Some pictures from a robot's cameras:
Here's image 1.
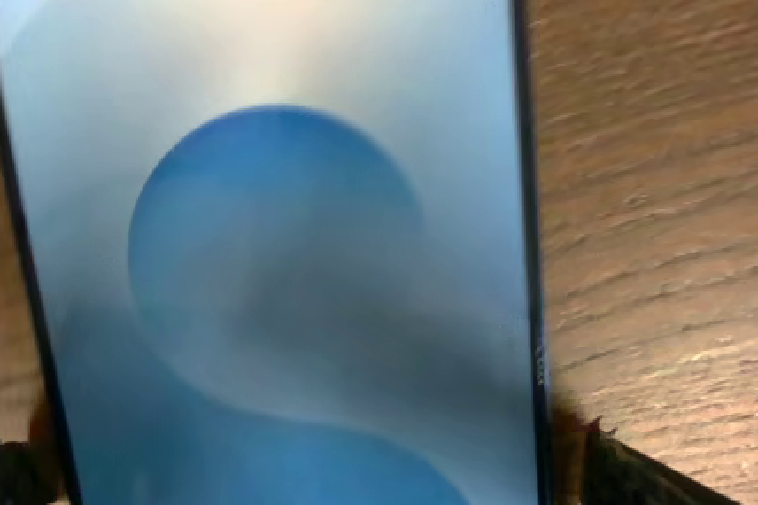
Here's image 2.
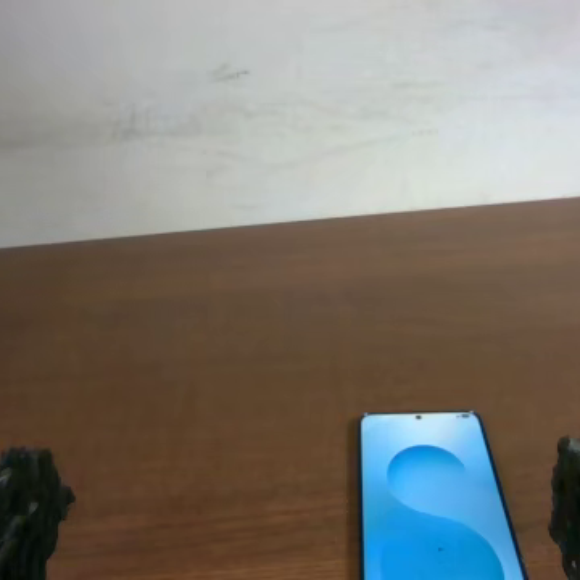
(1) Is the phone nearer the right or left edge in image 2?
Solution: right
